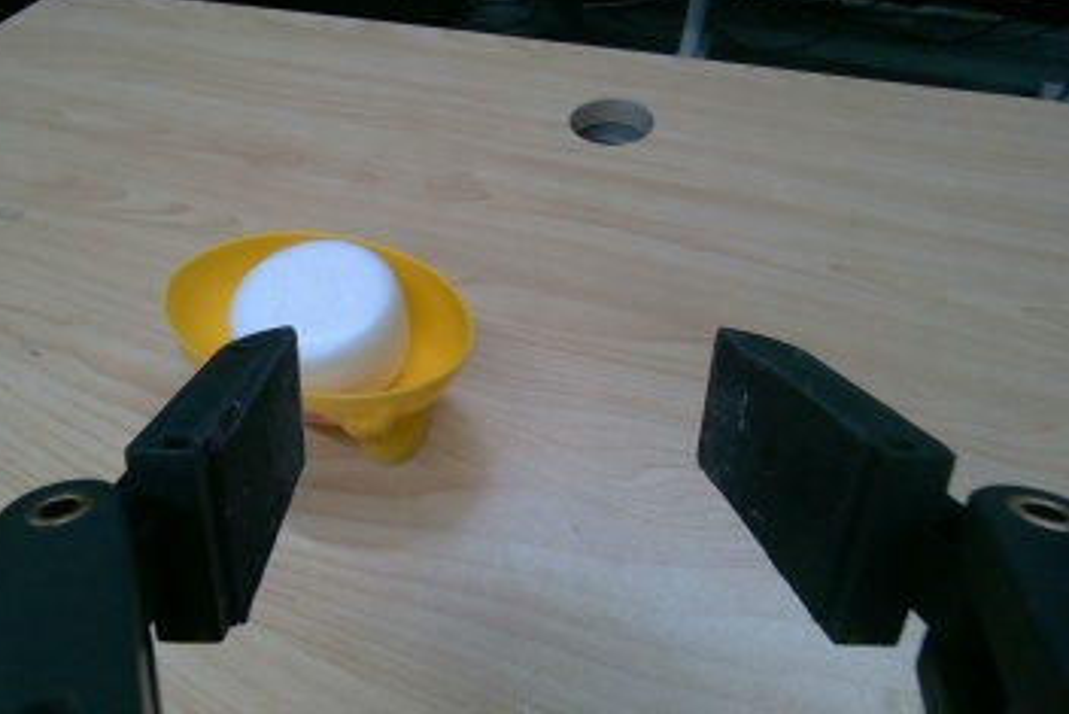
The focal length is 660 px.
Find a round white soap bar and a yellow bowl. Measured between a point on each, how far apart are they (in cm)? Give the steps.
Round white soap bar: at (323, 290), depth ≈ 24.0 cm
Yellow bowl: at (384, 417), depth ≈ 22.8 cm
Difference across the image ≈ 5.1 cm
Depth difference = 24.0 - 22.8 = 1.2 cm
Distance = sqrt(difference across the image^2 + depth difference^2) = sqrt(5.1^2 + 1.2^2) = 5.2 cm
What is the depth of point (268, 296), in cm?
24.0
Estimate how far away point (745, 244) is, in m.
0.323
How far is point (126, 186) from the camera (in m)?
0.404
